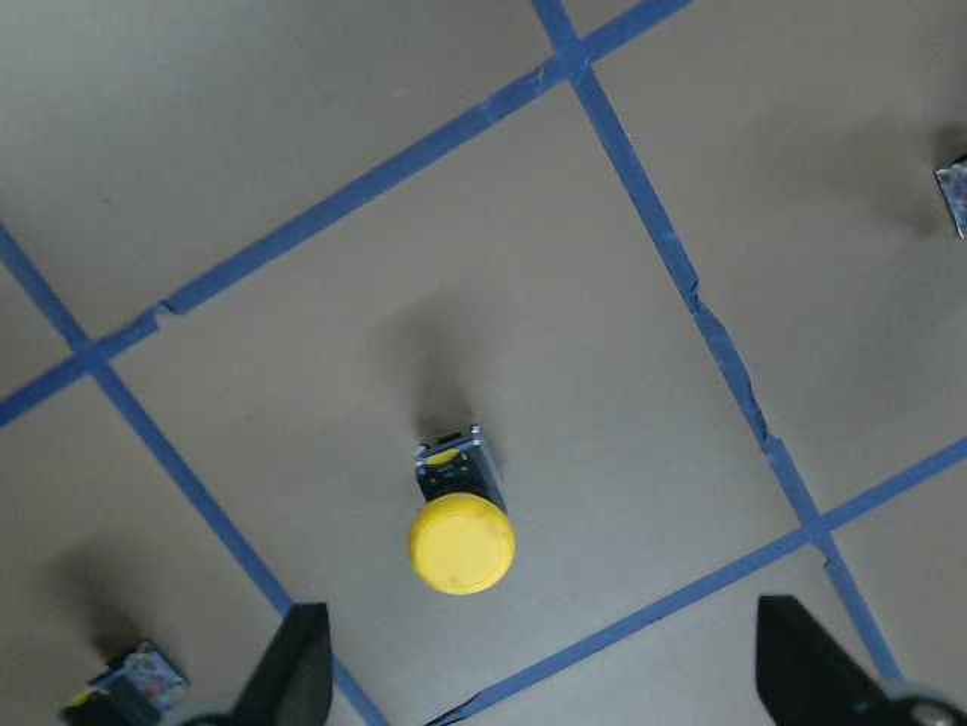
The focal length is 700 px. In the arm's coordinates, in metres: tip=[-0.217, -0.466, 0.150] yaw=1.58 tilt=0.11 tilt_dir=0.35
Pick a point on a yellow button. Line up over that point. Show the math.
Yellow button: pixel (461, 536)
Spot straight below the gripper: (500, 416)
Gap right in the picture ≈ -0.017 m
Gap up in the picture ≈ -0.022 m
Picture right, in the arm's axes = (cos(yaw), sin(yaw)) = (cos(1.58), sin(1.58)) = (-0.009, 1.000)
Picture up, in the arm's axes = (-sin(yaw), cos(yaw)) = (-1.000, -0.009)
Move = gap right · picture right + gap up · picture up = -0.017 · (-0.009, 1.000) + (-0.022) · (-1.000, -0.009) = (0.022, -0.017) m
New position = tip + move = (-0.217, -0.466) + (0.022, -0.017) = (-0.195, -0.483) m
Length of the move = √(0.022² + (-0.017)²) = 0.028 m
Lined up already (within 0.02 m)? 0.028 ≥ 0.02, so no
